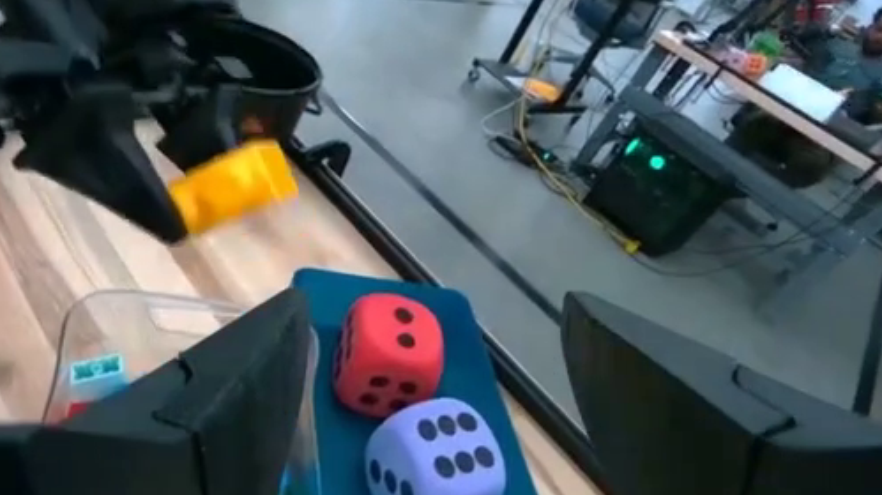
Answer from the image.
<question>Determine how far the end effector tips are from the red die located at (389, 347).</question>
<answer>37.9 cm.</answer>
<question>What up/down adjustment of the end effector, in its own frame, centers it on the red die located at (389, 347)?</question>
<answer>Down 21.4 cm.</answer>
